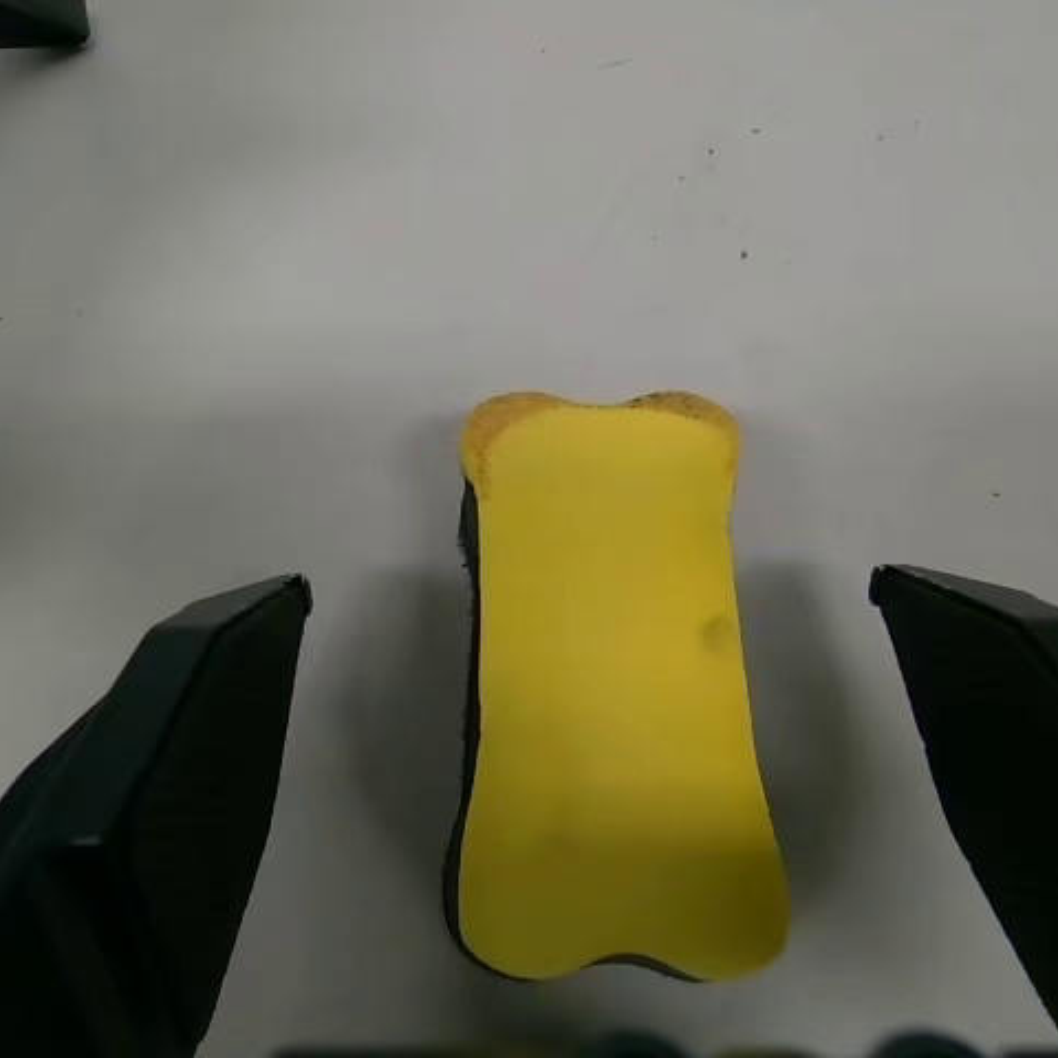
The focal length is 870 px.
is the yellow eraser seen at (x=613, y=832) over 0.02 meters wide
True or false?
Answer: true
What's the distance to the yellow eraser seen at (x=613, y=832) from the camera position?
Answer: 9.1 centimeters
